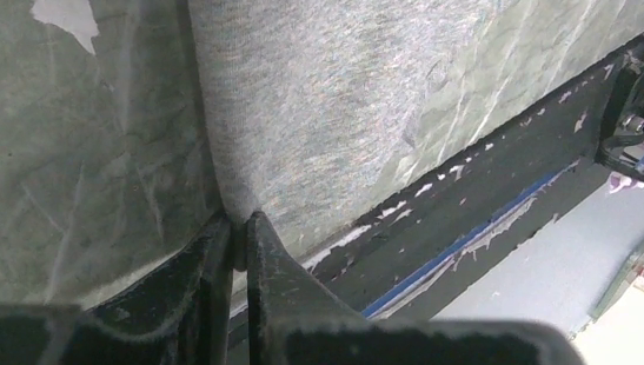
The range from the camera to the surface at [85, 4] is nine centimetres.
The image puts the surface at [609, 25] at a depth of twenty-six centimetres.
Straight-line distance, the surface at [146, 47] to the surface at [379, 87]: eight centimetres.
The distance between the lens and the surface at [314, 191] is seventeen centimetres.
Along the camera's viewing axis, the surface at [379, 87] is sixteen centimetres out.
Between the surface at [238, 163] and the surface at [146, 47], the one that comes first in depth is the surface at [146, 47].
